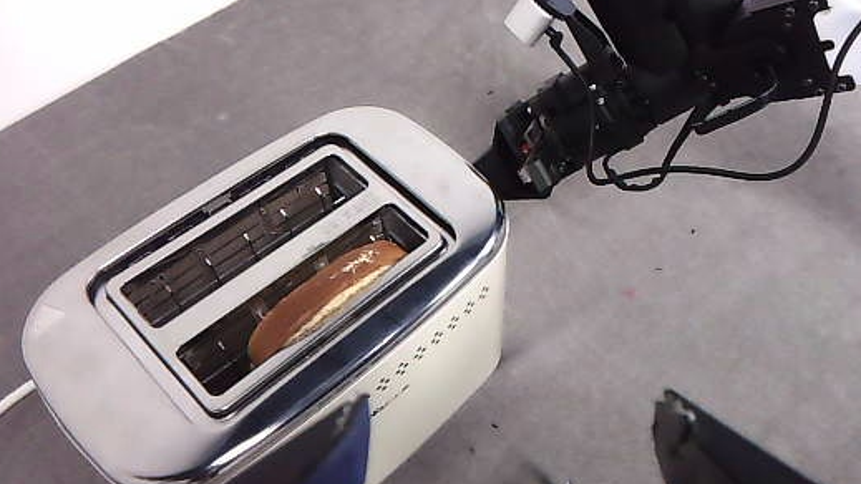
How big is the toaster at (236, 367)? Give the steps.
Real size ≈ 24.5 cm
Edge pixels: (89, 461), (498, 201)
Apparent size = sqrt((498 - 89)^2 + (461 - 201)^2) = 485 px
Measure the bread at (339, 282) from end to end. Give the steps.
Real size ≈ 9.7 cm
Edge pixels: (250, 352), (392, 243)
Apparent size = sqrt((392 - 250)^2 + (352 - 243)^2) = 179 px
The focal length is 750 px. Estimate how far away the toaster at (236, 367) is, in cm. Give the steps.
Distance = focal length * real size / apparent size = 750 * 24.5 / 485 = 37.9 cm
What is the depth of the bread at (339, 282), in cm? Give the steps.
Distance = focal length * real size / apparent size = 750 * 9.7 / 179 = 40.6 cm
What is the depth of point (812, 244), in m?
0.656
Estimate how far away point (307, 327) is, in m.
0.388
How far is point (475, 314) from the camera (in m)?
0.454
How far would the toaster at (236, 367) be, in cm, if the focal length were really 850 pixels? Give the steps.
Distance = focal length * real size / apparent size = 850 * 24.5 / 485 = 42.9 cm
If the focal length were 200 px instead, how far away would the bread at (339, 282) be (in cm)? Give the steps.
Distance = focal length * real size / apparent size = 200 * 9.7 / 179 = 10.8 cm
